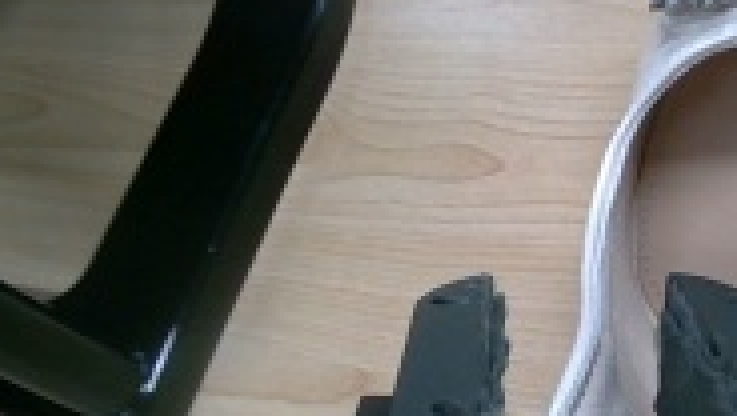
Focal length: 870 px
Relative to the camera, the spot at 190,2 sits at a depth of 296 mm.
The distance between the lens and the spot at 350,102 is 239 mm.
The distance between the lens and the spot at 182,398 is 206 mm.
